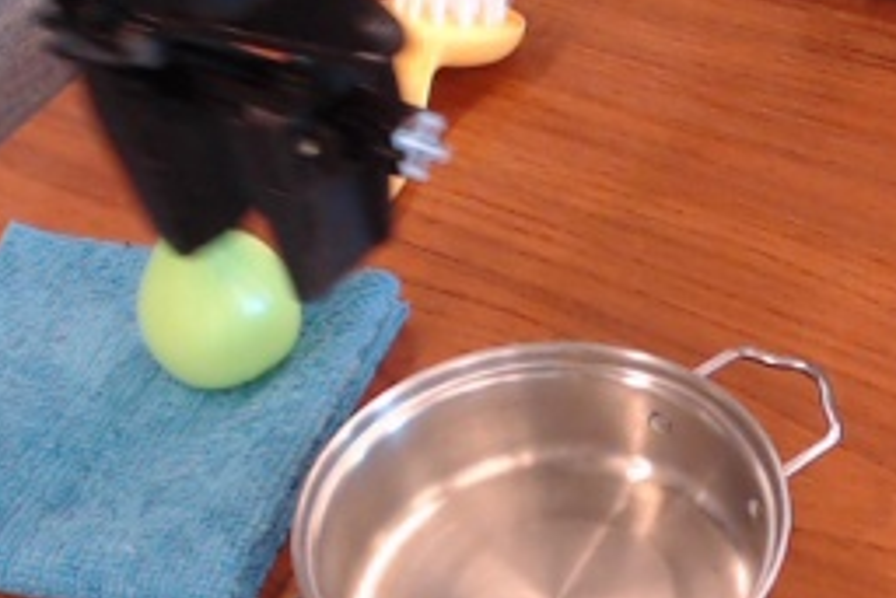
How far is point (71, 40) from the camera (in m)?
0.430
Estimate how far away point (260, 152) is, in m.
0.412
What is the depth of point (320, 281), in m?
0.432
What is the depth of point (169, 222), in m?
0.453
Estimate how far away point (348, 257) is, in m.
0.440
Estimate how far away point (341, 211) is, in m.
0.434
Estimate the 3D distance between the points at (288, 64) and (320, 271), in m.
0.044
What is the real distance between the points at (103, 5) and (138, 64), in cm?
1.4
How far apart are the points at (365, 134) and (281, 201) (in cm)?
2.6
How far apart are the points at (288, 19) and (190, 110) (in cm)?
6.3
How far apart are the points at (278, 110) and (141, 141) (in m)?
0.050
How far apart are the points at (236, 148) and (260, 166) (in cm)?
4.9
